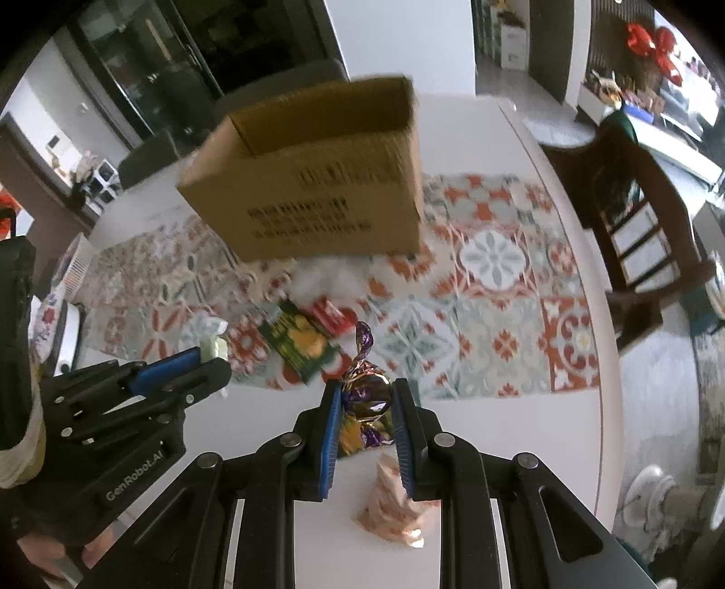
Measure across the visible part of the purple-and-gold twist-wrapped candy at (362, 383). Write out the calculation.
True span ~ 2.1 cm
Edges: (341, 385), (391, 382)
Apparent span = sqrt((391 - 341)**2 + (385 - 382)**2) = 50 px
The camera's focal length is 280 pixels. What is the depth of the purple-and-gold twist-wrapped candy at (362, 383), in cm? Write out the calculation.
Depth = focal length * true span / apparent span = 280 * 2.1 / 50 = 11.8 cm
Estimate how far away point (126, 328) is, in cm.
36.4
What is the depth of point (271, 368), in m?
0.28
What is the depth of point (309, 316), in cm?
28.2
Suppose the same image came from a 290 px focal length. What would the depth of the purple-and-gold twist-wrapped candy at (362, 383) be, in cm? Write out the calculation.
Depth = focal length * true span / apparent span = 290 * 2.1 / 50 = 12.2 cm
